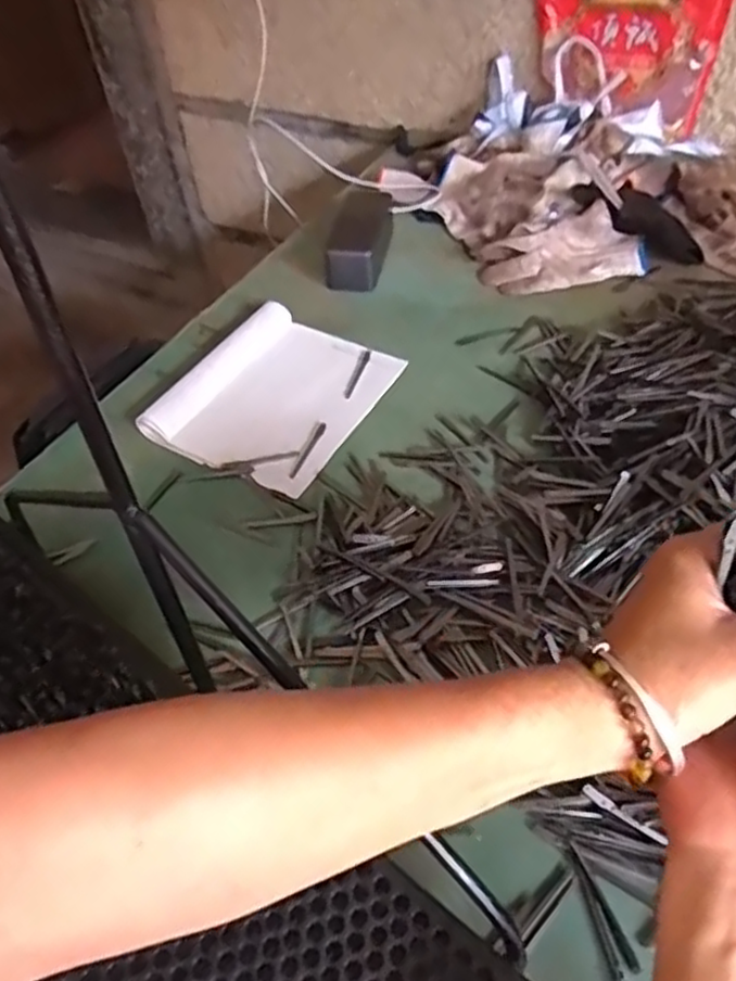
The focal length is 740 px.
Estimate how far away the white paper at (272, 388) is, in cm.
67.6
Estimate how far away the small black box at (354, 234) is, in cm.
82.9
